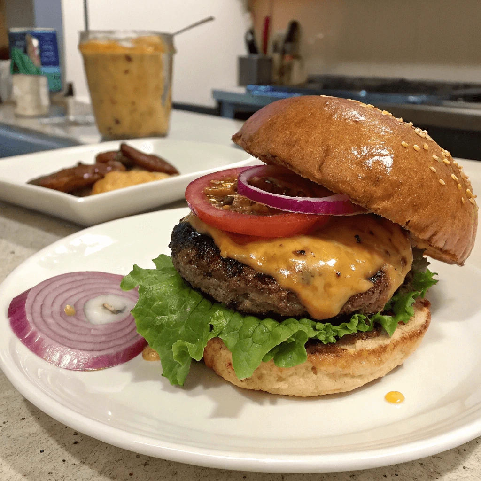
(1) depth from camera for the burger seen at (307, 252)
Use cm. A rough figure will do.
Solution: 31
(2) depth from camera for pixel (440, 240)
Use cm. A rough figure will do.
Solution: 33
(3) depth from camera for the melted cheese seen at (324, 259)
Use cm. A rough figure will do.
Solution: 31
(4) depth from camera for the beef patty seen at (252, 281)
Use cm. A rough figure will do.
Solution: 32
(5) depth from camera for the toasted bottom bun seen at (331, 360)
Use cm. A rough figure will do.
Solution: 31
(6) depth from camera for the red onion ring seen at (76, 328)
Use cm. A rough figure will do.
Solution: 33
